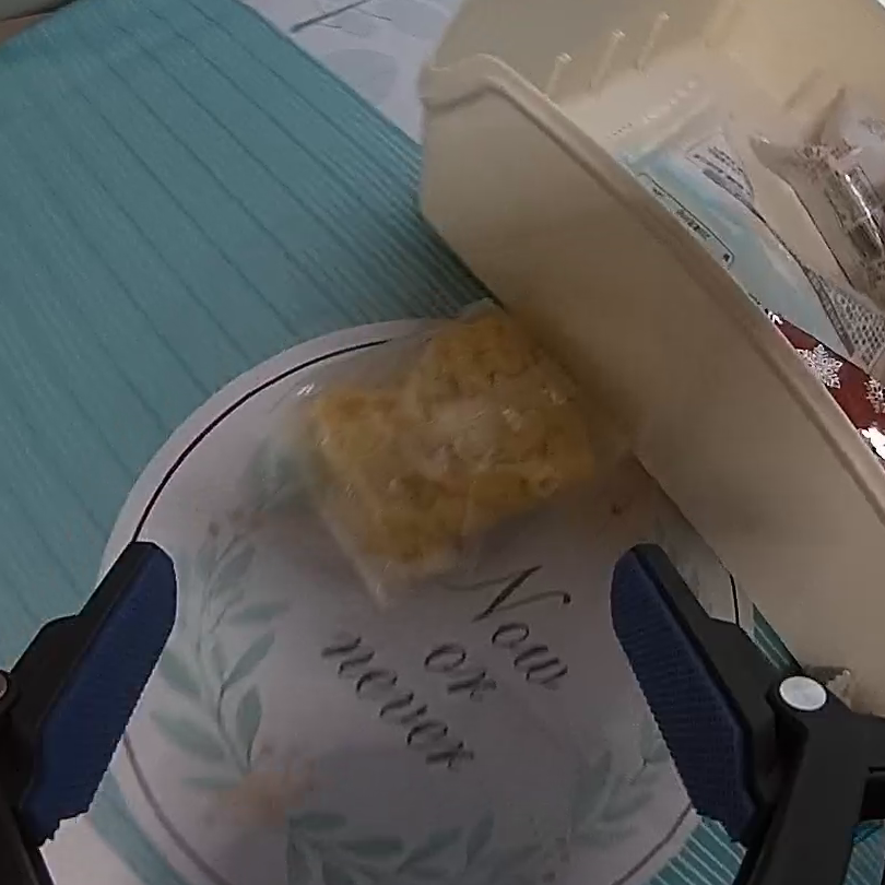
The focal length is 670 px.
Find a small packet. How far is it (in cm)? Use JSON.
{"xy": [459, 428], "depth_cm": 17.6}
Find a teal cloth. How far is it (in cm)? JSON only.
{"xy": [138, 201], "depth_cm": 22.3}
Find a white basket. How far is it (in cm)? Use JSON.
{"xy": [527, 191], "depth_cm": 16.9}
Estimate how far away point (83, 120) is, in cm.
23.4
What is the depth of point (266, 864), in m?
0.149
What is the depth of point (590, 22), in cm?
22.1
